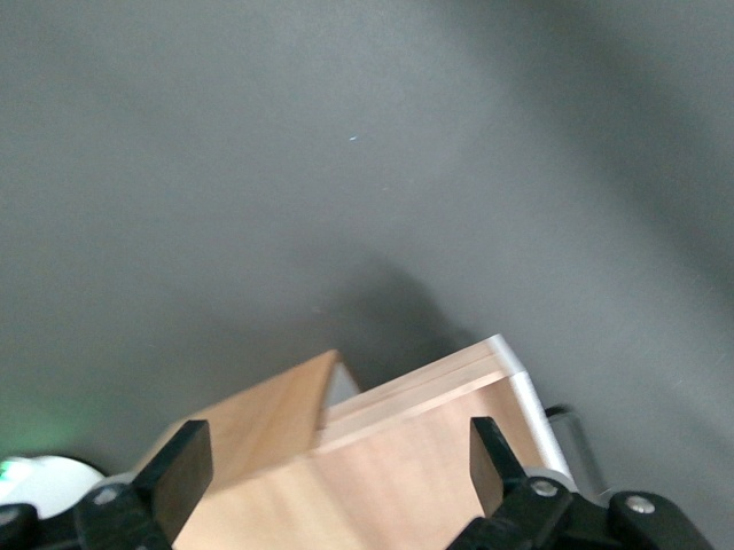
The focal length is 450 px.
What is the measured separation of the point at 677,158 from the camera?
1.523 feet

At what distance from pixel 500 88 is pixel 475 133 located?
0.164ft

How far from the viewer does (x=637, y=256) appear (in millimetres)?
497

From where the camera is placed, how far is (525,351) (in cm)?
54.2

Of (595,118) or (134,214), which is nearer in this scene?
(595,118)

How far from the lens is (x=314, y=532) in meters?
0.38

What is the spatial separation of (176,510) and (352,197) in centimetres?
41.3

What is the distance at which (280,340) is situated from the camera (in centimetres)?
56.5

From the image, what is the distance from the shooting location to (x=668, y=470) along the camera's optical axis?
575 mm

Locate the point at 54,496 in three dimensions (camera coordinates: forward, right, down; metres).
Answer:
(0.586, -0.420, 0.288)

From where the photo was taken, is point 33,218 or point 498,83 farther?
point 33,218

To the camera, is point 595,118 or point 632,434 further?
point 632,434

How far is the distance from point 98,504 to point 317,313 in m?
0.45

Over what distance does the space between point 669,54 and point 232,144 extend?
46.1cm

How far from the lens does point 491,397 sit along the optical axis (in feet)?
1.39

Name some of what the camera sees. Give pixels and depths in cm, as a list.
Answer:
- box [345, 482]: 45.7 cm

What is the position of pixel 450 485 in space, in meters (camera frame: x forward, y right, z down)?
(0.453, 0.082, 0.211)

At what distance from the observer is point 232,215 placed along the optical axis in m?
0.52
